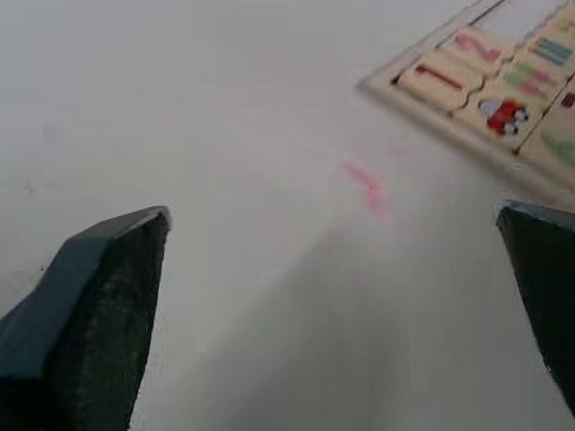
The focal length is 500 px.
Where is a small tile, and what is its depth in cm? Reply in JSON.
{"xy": [438, 79], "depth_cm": 21.4}
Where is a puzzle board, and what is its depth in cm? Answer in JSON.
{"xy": [569, 92], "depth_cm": 22.5}
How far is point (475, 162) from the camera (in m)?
0.188
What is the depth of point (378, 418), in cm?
11.7
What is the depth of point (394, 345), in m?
0.130
